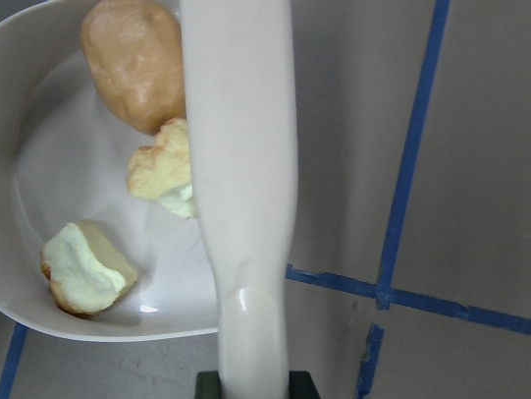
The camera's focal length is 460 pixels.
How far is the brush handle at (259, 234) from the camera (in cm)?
16.5
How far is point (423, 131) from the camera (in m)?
0.319
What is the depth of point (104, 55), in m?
0.275
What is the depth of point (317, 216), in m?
0.319
